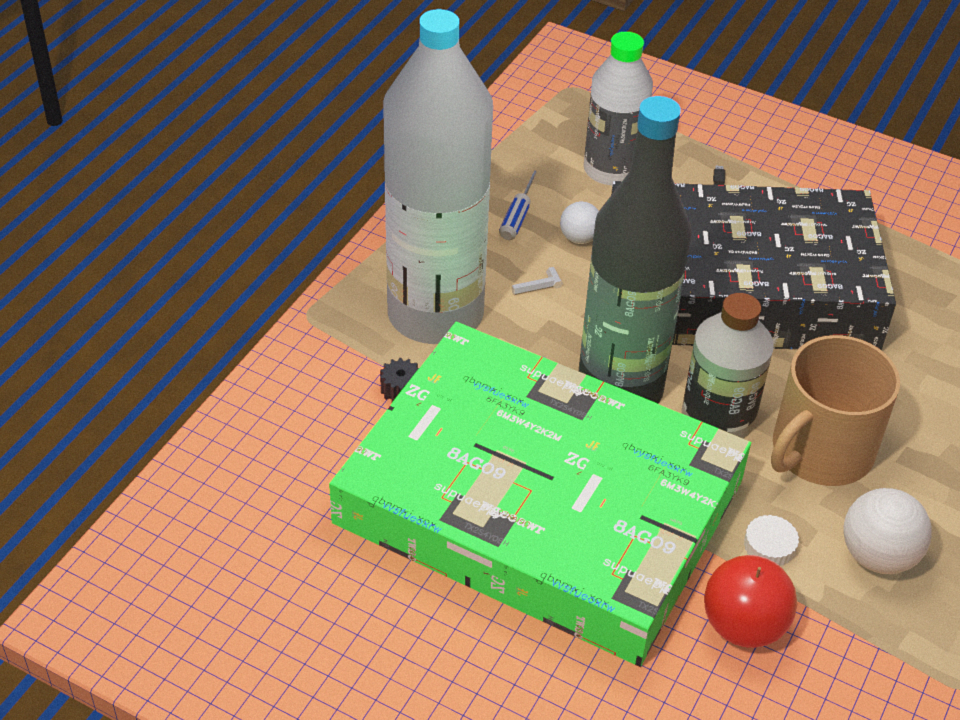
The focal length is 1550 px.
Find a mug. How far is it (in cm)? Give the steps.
Location: (828, 432)
Edge pixels: (815, 482), (856, 338)
Apparent span = sqrt((856 - 815)**2 + (482 - 338)**2) = 150 px
Physical span ~ 12.3 cm
Depth = focal length * physical span / apparent span = 1550 * 12.3 / 150 = 127.1 cm
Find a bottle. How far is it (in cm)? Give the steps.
Location: (437, 186)
Edge pixels: (385, 177), (489, 177)
Apparent span = 489 - 385 = 104 px
Physical span ~ 8.5 cm
Depth = focal length * physical span / apparent span = 1550 * 8.5 / 104 = 126.7 cm
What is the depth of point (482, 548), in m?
1.16
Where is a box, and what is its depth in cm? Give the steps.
Location: (542, 489)
Edge pixels: (386, 410), (700, 556)
Apparent span = sqrt((700 - 386)**2 + (556 - 410)**2) = 346 px
Physical span ~ 27.5 cm
Depth = focal length * physical span / apparent span = 1550 * 27.5 / 346 = 123.2 cm
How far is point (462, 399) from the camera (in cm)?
126.4
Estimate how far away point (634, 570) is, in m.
1.15
